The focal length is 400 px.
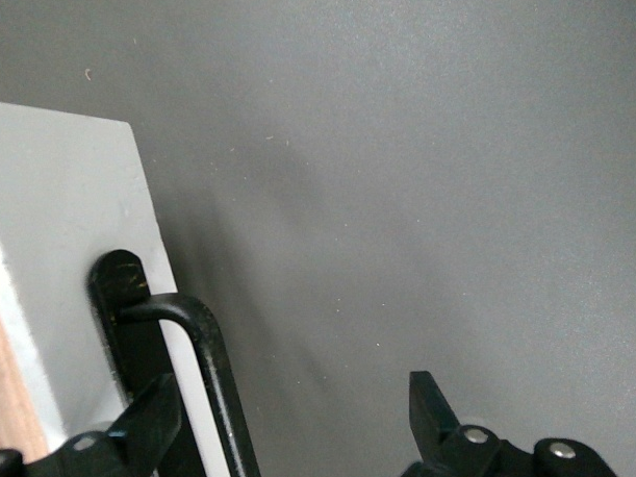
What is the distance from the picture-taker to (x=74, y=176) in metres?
0.147

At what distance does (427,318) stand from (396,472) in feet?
0.449

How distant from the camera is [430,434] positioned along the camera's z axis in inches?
4.68

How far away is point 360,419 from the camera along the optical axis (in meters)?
0.321

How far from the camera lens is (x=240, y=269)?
0.315m

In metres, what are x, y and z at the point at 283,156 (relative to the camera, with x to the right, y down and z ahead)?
(-0.025, -0.059, 0.293)

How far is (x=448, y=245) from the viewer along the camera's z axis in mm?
284

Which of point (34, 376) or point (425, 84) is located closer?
point (34, 376)

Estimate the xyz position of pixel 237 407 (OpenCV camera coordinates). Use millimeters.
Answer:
(-32, 67, 159)

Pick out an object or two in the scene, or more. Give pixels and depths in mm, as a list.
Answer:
- black handle [211,379]: 149 mm

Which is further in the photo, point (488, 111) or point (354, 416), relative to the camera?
point (354, 416)

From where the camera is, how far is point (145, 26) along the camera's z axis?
0.294 metres

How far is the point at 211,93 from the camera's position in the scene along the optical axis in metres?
0.294

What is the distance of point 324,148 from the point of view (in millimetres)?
287

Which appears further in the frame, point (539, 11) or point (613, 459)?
point (613, 459)

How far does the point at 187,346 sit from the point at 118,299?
1.28 inches

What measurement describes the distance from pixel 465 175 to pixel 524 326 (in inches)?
4.58

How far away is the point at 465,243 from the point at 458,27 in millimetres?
141
